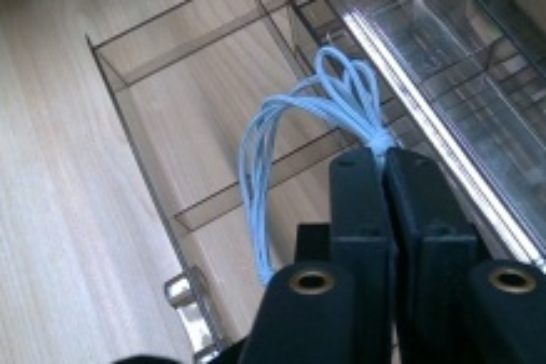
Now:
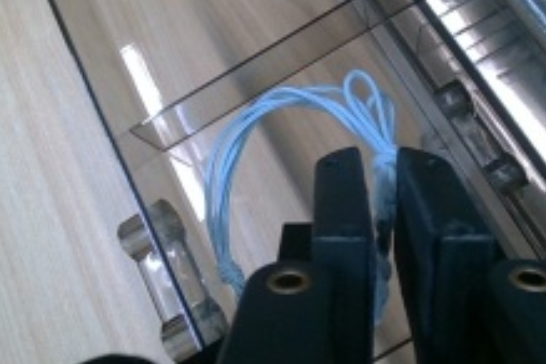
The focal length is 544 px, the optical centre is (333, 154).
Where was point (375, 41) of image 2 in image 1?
hidden
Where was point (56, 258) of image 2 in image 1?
[81, 316]
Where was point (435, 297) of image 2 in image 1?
on the gripper
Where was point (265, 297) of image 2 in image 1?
on the gripper
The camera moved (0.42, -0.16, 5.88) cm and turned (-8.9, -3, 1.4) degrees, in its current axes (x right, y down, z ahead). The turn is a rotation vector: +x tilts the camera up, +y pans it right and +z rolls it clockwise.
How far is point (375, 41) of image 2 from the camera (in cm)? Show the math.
In image 1: hidden, so can't triangulate
Estimated depth: about 22.1 cm
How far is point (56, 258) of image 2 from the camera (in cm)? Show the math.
In image 1: (81, 316)
Lens distortion: small
Without the rotation = (81, 316) rotated by (8.9, 3, -1.4) degrees = (125, 230)
Parallax in x = 125 - 56 = 69 px
Pixels from centre = 125 - 333 = -208 px
Depth = (focal length * move right - pixels from centre * move ahead) / parallax = (544 * 0.42 - (-208) * 5.88) / 69 = (228.48 - (-1223.04)) / 69 = 1451.52 / 69 = 21.0 cm
